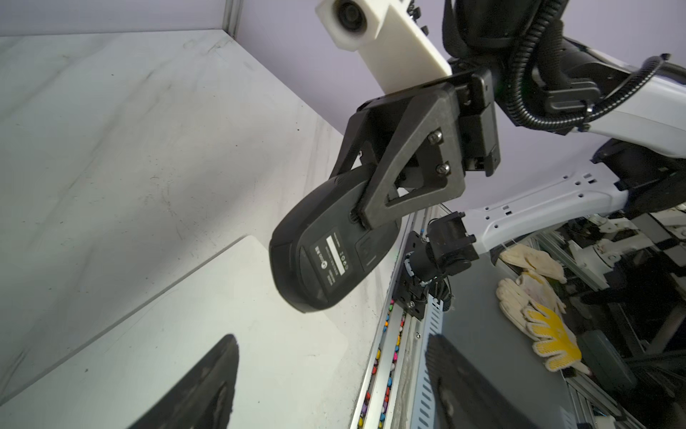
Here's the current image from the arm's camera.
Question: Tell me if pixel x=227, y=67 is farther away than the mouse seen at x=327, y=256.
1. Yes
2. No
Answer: 1

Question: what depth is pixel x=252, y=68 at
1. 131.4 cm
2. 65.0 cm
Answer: 2

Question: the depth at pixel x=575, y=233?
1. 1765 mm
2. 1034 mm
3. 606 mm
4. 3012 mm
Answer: 2

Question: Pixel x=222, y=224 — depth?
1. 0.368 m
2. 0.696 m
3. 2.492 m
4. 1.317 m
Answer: 1

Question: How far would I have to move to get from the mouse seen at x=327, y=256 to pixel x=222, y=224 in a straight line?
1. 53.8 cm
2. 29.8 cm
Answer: 2

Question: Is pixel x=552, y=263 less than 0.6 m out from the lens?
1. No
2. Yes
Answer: 1

